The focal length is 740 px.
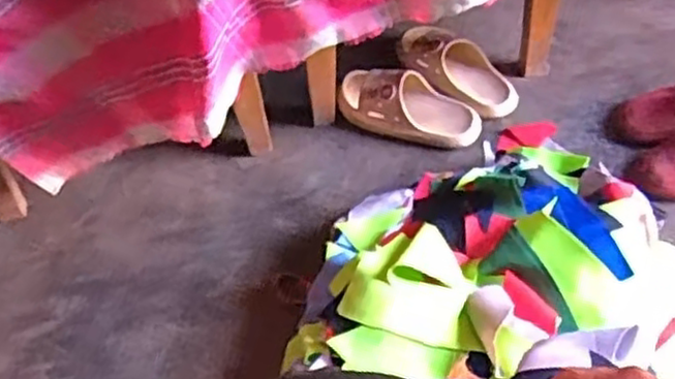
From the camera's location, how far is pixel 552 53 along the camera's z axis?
118.6cm

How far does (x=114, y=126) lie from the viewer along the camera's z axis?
94.5 centimetres

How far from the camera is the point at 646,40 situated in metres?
1.174

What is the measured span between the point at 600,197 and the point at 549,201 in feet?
0.254

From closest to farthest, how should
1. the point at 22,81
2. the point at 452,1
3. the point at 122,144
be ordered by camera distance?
the point at 452,1 < the point at 22,81 < the point at 122,144

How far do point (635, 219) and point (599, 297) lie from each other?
0.115 metres

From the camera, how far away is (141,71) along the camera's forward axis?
0.887m

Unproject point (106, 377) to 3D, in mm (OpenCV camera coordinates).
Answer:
(-267, 217, 934)

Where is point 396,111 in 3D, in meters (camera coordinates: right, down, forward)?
(0.088, -0.116, 1.087)

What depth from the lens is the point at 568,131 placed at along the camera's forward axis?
43.47 inches

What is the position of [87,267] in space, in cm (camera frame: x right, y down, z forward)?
(-32.3, 9.9, 102.4)

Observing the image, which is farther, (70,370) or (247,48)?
(70,370)

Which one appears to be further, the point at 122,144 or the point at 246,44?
the point at 122,144

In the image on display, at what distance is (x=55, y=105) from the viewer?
0.908 m

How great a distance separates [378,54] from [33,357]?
63.5 centimetres

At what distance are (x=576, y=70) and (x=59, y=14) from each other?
30.34 inches

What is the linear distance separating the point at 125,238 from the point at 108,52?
28.4 centimetres

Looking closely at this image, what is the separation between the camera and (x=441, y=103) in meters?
1.106

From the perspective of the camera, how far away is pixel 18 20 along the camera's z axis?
2.662ft

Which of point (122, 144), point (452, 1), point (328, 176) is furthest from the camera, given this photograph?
point (328, 176)

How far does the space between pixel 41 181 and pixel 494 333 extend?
610mm

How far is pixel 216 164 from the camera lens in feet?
3.603
